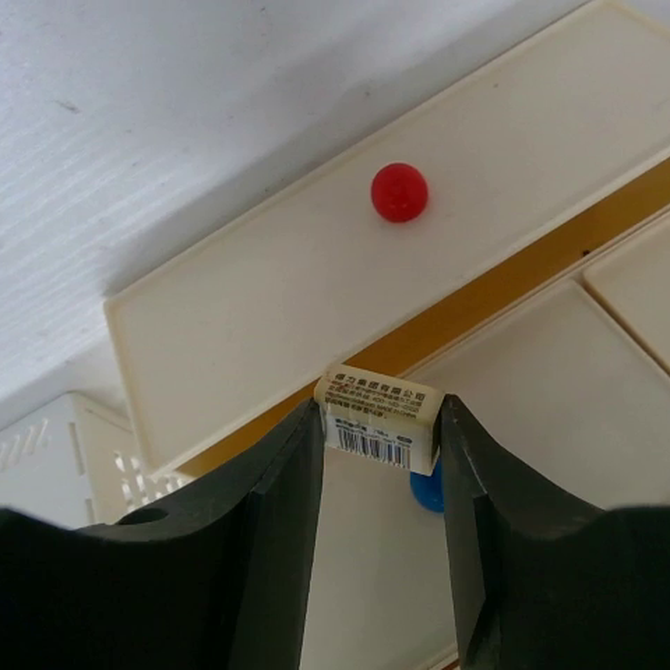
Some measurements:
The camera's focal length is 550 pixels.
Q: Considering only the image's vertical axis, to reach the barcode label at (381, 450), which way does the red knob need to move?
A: down
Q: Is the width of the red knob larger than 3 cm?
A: no
